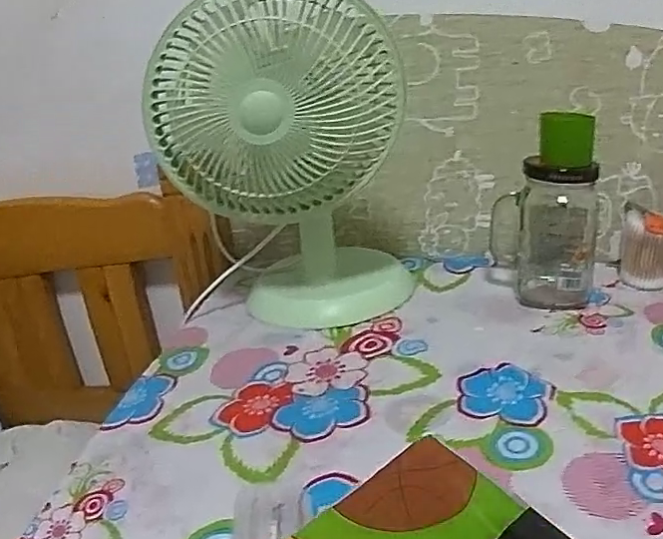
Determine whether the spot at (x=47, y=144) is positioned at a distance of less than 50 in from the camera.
yep
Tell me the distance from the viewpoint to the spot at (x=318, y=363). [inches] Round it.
21 in, roughly.
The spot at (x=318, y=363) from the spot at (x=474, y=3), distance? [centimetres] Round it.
roughly 42 cm
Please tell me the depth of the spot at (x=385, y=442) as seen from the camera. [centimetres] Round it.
The camera is 41 cm from the spot at (x=385, y=442).
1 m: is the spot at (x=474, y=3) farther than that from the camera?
nope
